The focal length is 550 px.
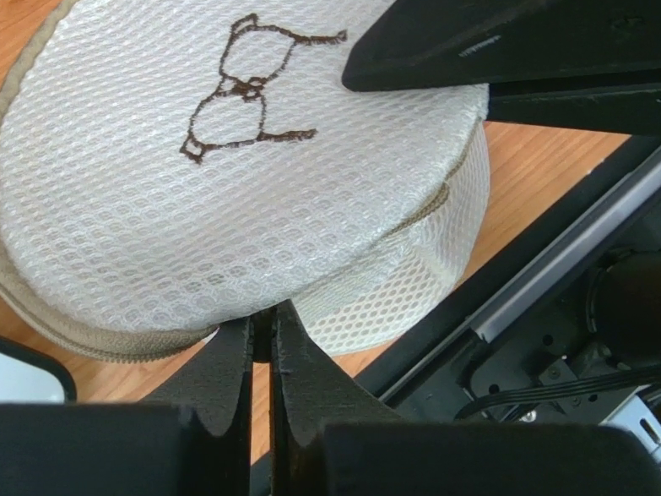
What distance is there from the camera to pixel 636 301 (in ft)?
0.932

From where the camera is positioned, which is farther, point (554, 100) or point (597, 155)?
point (597, 155)

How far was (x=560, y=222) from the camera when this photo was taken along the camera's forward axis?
12.85 inches

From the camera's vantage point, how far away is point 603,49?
0.334ft

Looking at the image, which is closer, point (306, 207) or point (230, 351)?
point (230, 351)

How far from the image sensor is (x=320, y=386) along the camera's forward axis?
0.281 ft

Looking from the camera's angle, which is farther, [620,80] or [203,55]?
[203,55]

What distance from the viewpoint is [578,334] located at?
1.041 feet

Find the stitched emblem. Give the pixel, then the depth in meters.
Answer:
(246, 91), 0.157 meters

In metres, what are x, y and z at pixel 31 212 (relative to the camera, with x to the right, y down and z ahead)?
(-0.084, -0.010, 0.145)

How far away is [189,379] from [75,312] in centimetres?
6.5

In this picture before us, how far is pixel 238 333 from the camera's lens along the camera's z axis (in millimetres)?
111

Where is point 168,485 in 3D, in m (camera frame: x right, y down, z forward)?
(-0.009, 0.013, 0.030)

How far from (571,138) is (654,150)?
0.055 meters

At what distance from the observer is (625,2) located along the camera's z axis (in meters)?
0.089

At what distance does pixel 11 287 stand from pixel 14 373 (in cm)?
10.0

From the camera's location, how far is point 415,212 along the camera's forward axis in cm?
13.7

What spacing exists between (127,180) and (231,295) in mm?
49
